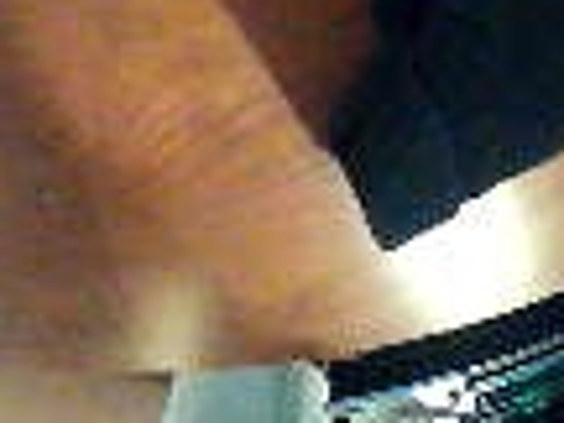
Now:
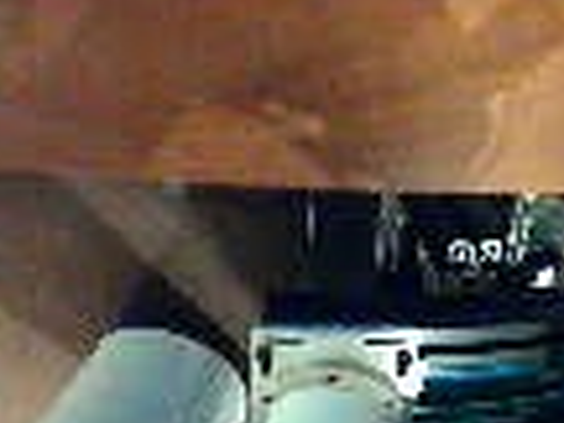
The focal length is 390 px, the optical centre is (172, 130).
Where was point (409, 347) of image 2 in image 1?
[457, 385]
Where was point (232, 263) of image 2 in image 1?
hidden
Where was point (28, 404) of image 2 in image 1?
out of view
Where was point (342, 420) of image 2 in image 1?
out of view
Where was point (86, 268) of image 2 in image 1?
hidden
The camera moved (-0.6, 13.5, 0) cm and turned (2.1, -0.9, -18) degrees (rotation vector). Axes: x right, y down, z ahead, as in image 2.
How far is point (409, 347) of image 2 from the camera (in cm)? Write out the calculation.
Match in image 1: (457, 385)
Lens distortion: too large to triangulate
Depth ≈ 23.6 cm
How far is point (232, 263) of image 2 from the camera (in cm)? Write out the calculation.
Match in image 1: hidden, so can't triangulate
Depth ≈ 102.7 cm
